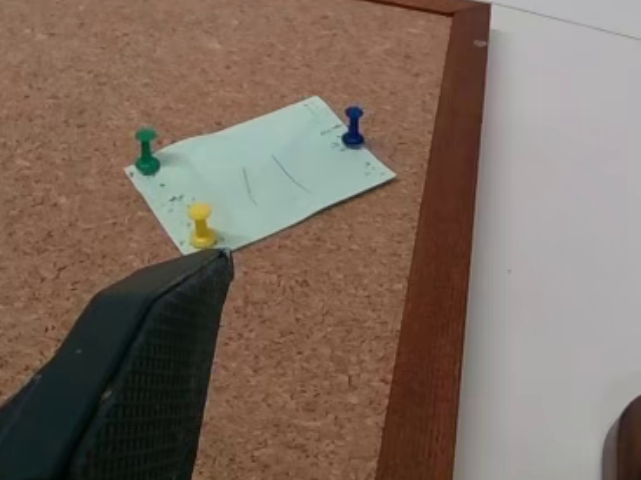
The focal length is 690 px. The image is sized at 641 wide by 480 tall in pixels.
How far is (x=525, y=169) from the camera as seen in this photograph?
0.26 m

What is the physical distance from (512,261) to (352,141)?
0.07 meters

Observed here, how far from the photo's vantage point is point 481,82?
0.926 ft

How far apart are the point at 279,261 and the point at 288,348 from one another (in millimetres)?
31

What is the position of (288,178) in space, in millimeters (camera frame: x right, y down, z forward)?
(-10, -21, 230)

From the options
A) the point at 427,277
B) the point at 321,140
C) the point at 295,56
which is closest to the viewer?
the point at 427,277

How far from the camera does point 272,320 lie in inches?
7.56

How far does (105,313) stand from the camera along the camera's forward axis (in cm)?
7.9

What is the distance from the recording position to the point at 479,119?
265 mm

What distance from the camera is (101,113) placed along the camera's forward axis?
249mm

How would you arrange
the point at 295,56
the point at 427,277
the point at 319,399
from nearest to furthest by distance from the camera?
the point at 319,399, the point at 427,277, the point at 295,56

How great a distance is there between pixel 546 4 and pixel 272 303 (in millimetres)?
260

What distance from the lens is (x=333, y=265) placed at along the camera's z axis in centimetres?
20.7

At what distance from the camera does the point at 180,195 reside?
0.22 metres

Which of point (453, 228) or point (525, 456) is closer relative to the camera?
point (525, 456)

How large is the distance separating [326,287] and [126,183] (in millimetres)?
75

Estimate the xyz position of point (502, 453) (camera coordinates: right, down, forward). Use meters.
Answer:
(0.048, 0.056, 0.178)

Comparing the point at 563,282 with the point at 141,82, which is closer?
the point at 563,282

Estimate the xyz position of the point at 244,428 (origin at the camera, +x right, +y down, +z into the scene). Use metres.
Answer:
(-0.018, 0.045, 0.170)

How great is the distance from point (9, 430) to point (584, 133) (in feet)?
0.87

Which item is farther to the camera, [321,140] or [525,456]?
[321,140]

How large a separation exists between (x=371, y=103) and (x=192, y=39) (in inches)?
3.21

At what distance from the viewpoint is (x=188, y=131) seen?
9.69 inches
